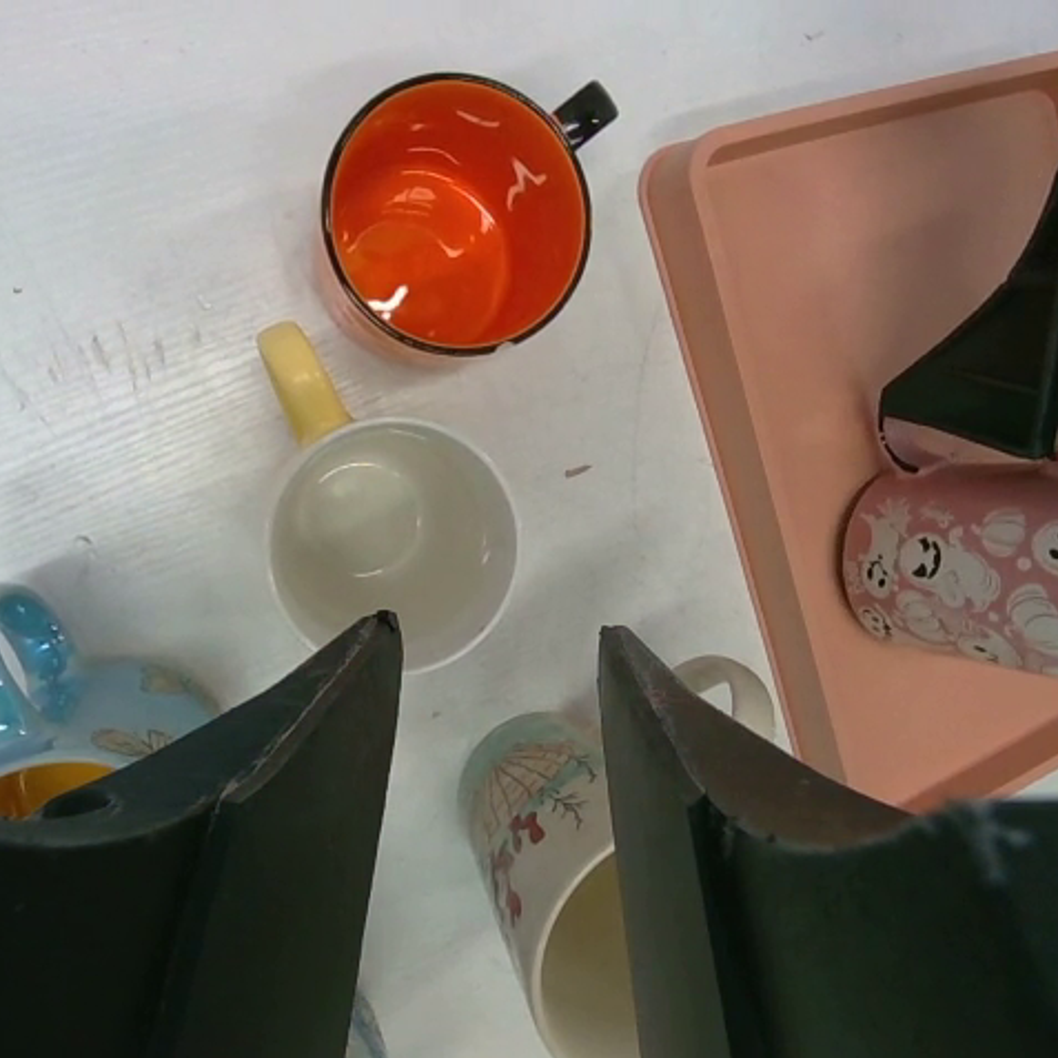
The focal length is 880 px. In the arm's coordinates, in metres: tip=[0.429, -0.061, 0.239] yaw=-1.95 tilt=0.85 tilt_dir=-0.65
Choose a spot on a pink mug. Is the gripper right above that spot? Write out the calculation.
Pink mug: at (1052, 571)
Spot straight below the gripper: (363, 543)
Offset right in the image ≈ 0.226 m
Offset up in the image ≈ -0.003 m
Image right, in the arm's axes = (cos(yaw), sin(yaw)) = (cos(-1.95), sin(-1.95)) = (-0.370, -0.929)
Image up, in the arm's axes = (-sin(yaw), cos(yaw)) = (0.929, -0.370)
Move = offset right × image right + offset up × image up = 0.226 × (-0.370, -0.929) + (-0.003) × (0.929, -0.370) = (-0.086, -0.209) m
Target = tip + move = (0.429, -0.061) + (-0.086, -0.209) = (0.343, -0.270) m
Distance to move = √((-0.086)² + (-0.209)²) = 0.226 m
Lined up (within 0.02 m)? 0.226 ≥ 0.02, so no
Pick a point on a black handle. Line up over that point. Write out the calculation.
Black handle: at (588, 109)
Spot straight below the gripper: (363, 543)
Offset right in the image ≈ 0.071 m
Offset up in the image ≈ 0.155 m
Image right, in the arm's axes = (cos(yaw), sin(yaw)) = (cos(-1.95), sin(-1.95)) = (-0.370, -0.929)
Image up, in the arm's axes = (-sin(yaw), cos(yaw)) = (0.929, -0.370)
Move = offset right × image right + offset up × image up = 0.071 × (-0.370, -0.929) + 0.155 × (0.929, -0.370) = (0.118, -0.123) m
Target = tip + move = (0.429, -0.061) + (0.118, -0.123) = (0.547, -0.184) m
Distance to move = √(0.118² + (-0.123)²) = 0.170 m
Lined up before the move (within 0.02 m)? 0.170 ≥ 0.02, so no
